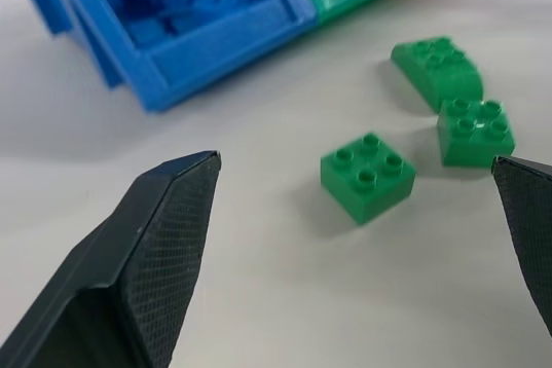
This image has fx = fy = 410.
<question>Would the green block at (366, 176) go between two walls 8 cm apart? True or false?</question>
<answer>true</answer>
